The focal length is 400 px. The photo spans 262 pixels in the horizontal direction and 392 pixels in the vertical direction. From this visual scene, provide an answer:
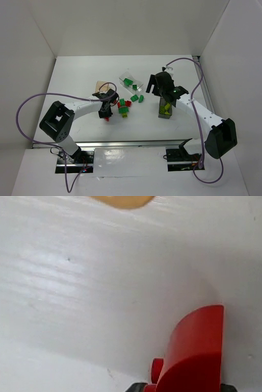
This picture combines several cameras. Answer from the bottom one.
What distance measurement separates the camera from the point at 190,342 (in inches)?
4.81

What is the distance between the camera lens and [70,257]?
5.63 inches

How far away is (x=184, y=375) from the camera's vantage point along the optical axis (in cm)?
11.6

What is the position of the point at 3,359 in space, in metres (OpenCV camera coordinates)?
(-0.051, 0.027, 0.166)

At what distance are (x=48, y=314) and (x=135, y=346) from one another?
0.111 feet

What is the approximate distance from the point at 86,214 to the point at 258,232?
5.5 cm

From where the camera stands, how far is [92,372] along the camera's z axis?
0.526 feet

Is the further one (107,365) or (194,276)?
(107,365)

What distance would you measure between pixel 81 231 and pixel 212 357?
6.1 cm

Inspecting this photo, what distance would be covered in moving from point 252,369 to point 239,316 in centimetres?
2.3

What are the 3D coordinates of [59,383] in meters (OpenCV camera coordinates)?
(-0.029, 0.037, 0.166)

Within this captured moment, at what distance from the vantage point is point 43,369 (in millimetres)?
164

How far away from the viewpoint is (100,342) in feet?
0.51

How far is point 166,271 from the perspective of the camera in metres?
0.14

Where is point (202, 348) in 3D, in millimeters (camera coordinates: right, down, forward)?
(21, 16, 116)

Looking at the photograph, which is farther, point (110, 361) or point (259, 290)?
point (110, 361)

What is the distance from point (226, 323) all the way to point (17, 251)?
76mm

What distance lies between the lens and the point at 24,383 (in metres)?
0.17

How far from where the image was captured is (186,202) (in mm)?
128
